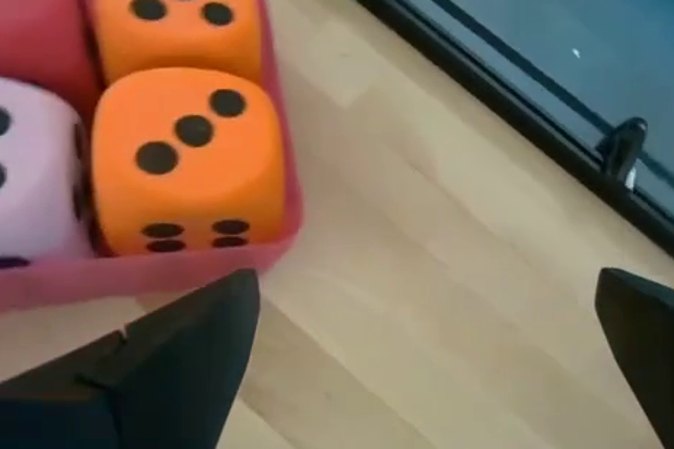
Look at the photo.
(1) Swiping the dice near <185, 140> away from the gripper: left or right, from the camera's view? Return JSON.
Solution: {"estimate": "left"}
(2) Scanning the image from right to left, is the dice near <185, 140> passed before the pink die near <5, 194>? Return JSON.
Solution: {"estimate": "yes"}
